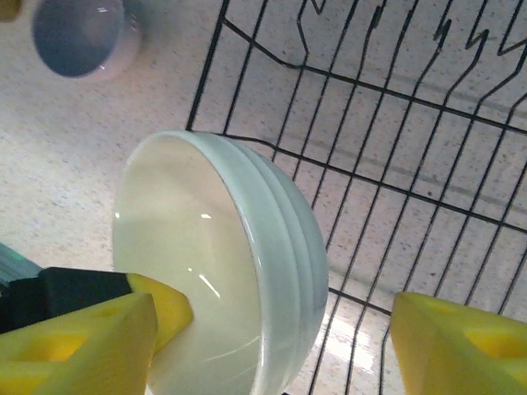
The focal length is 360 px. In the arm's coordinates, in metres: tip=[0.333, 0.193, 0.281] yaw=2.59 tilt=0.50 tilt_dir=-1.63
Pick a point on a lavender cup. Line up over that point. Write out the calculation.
Lavender cup: pixel (77, 30)
Spot straight below the gripper: (289, 286)
Error right in the image: about -0.286 m
Error up in the image: about 0.196 m
Image right, in the arm's axes = (cos(yaw), sin(yaw)) = (cos(2.59), sin(2.59)) = (-0.852, 0.524)
Image up, in the arm's axes = (-sin(yaw), cos(yaw)) = (-0.524, -0.852)
Move = error right * image right + error up * image up = -0.286 * (-0.852, 0.524) + 0.196 * (-0.524, -0.852) = (0.141, -0.317) m
New position = tip + move = (0.333, 0.193) + (0.141, -0.317) = (0.474, -0.124) m
Length of the move = sqrt(0.141^2 + (-0.317)^2) = 0.347 m
Lined up before moving (within 0.02 m)? 0.347 >= 0.02, so no
